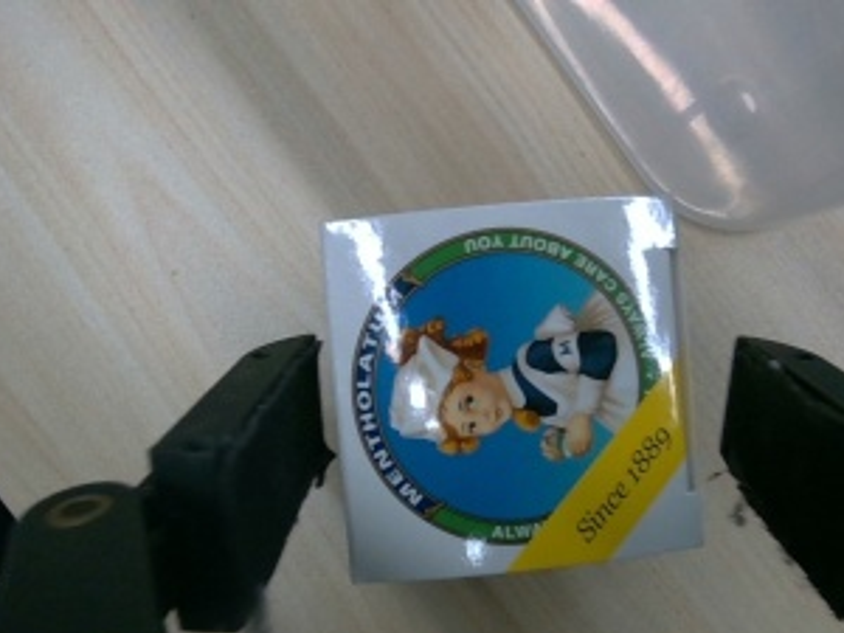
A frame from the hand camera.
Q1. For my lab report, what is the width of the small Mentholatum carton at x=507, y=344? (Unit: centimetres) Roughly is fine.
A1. The small Mentholatum carton at x=507, y=344 measures 4 cm across.

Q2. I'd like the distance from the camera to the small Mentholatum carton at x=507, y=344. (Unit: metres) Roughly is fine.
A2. Along the camera's viewing axis, the small Mentholatum carton at x=507, y=344 is 0.07 m out.

